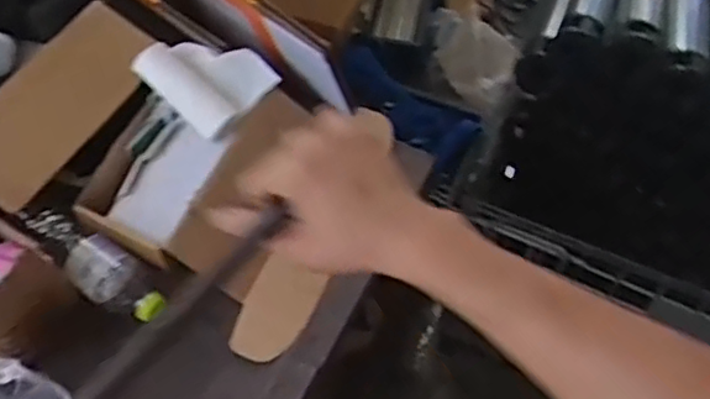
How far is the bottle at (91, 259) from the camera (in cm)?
85.8
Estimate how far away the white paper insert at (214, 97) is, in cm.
93.8
